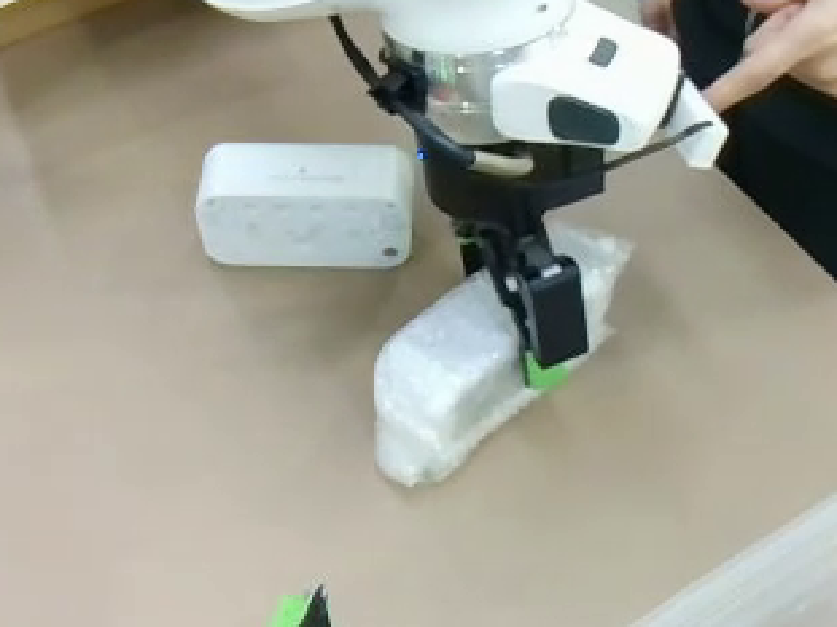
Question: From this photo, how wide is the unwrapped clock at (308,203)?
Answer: About 8.0 cm

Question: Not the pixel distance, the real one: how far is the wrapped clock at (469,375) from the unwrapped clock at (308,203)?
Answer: About 16.5 cm

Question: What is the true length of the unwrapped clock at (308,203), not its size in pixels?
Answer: About 13.6 cm

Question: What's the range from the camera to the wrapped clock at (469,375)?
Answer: About 50.1 cm

